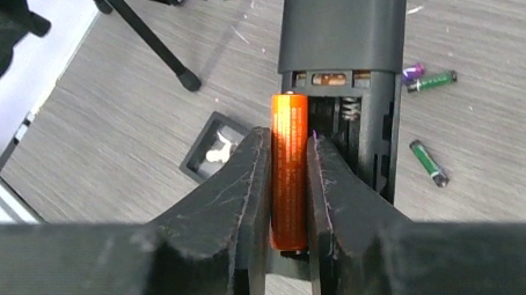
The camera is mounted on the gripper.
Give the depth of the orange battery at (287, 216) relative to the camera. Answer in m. 0.129 m
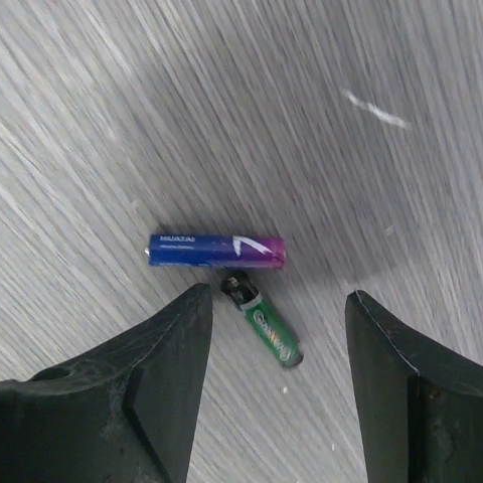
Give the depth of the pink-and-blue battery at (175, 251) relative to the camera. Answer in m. 0.135 m
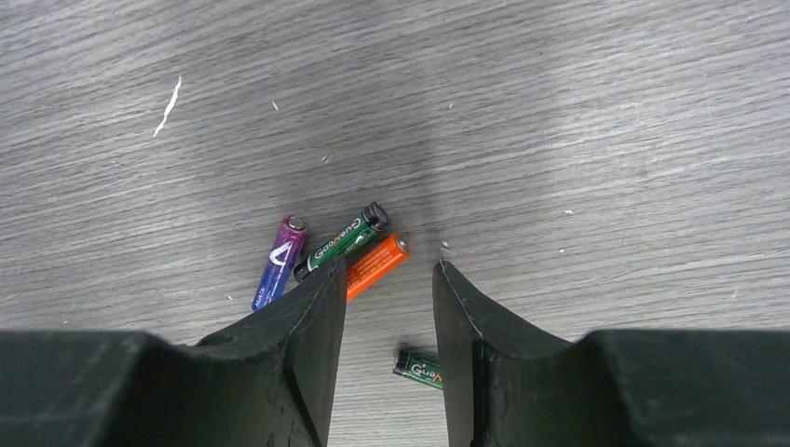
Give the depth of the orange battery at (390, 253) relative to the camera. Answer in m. 0.144 m
